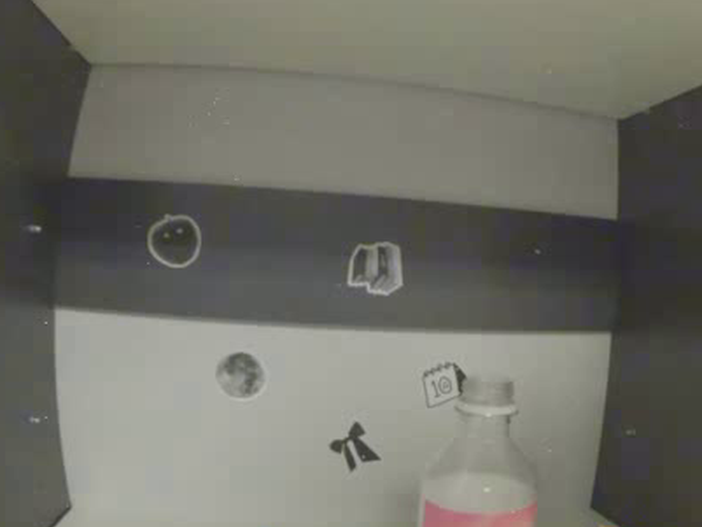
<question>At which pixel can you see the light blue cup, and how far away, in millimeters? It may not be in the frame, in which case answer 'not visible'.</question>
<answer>not visible</answer>
